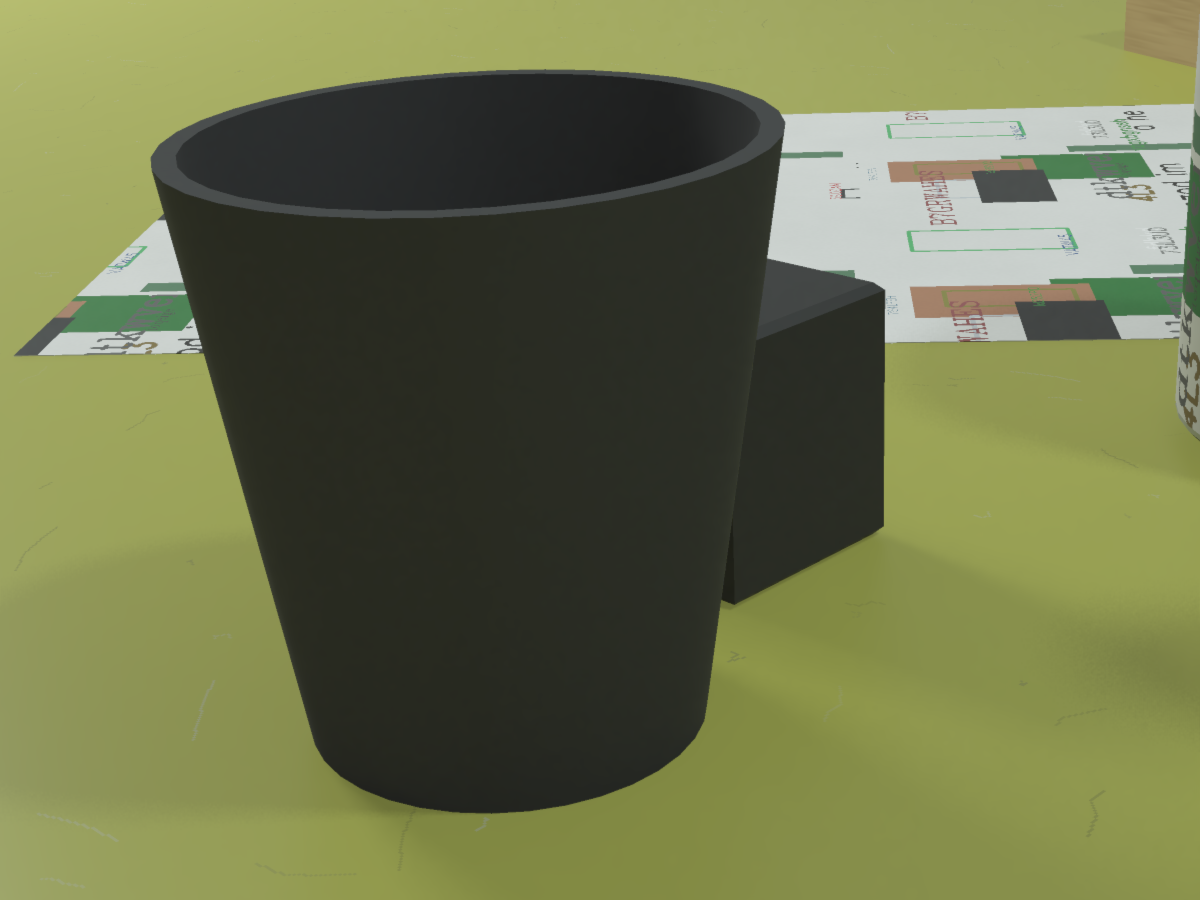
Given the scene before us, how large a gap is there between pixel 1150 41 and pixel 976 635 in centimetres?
42.1

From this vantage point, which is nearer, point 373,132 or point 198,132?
point 198,132

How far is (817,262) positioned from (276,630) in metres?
0.202

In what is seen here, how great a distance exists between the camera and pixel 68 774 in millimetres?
269

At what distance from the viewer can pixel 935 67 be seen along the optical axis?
66.4cm

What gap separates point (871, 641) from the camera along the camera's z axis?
29.3cm

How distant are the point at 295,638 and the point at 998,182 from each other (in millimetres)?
316

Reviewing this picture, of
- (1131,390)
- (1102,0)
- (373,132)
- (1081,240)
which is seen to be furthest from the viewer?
(1102,0)

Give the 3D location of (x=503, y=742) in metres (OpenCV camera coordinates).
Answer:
(-0.012, 0.036, 0.250)

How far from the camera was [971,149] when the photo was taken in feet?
1.835

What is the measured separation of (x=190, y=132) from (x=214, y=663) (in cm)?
8.1

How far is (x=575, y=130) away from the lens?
0.928ft

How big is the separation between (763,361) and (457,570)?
0.249ft

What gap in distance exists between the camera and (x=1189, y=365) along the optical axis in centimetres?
34.9

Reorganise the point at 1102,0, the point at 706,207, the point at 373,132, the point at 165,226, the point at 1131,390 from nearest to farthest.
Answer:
the point at 706,207 → the point at 373,132 → the point at 1131,390 → the point at 165,226 → the point at 1102,0

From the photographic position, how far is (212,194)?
228 mm

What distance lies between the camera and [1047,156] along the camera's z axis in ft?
1.799

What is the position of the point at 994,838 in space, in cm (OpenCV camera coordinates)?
(4.7, 4.7, 24.5)

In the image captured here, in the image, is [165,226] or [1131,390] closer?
[1131,390]

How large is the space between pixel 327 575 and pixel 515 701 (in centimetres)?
2.7

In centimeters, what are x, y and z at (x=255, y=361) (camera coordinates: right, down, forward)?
(-3.9, -1.0, 23.4)

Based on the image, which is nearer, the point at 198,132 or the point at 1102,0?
the point at 198,132

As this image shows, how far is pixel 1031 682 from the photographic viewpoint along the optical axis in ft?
0.919
